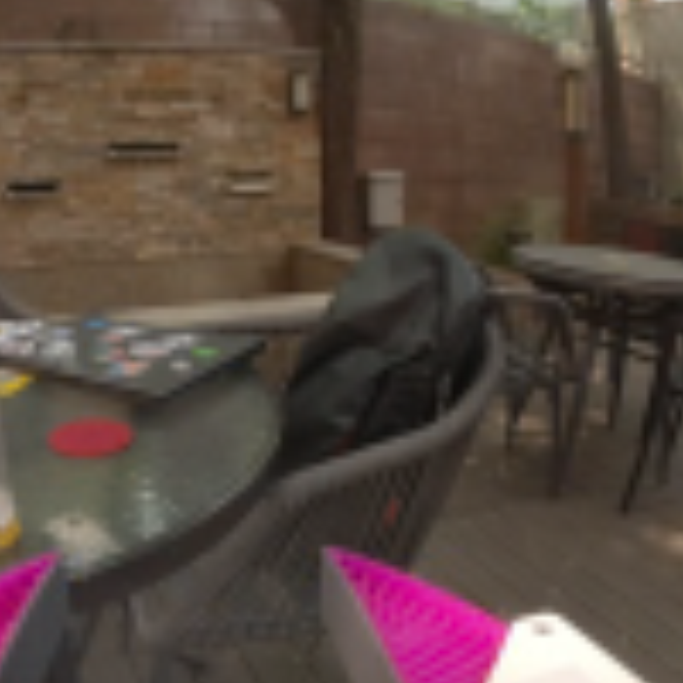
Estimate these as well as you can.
<question>Depth of the dark metal chair at pixel <331, 467> from the viewer (m)?</question>
<answer>0.62</answer>
<question>How far from the dark metal chair at pixel <331, 467> is the spot at <221, 3> (m)?</question>
<answer>3.92</answer>
<question>please estimate depth for the spot at <665, 105>
Use m.</question>
<answer>5.59</answer>
<question>Give an estimate of the distance between the spot at <140, 140> and the spot at <324, 331>. Use m.</question>
<answer>3.09</answer>
<question>the spot at <433, 433> or the spot at <140, 140> nearer to camera</question>
<answer>spot at <433, 433></answer>
<question>Looking at this photo, what's the depth of the spot at <495, 590> (m)?</question>
<answer>1.48</answer>
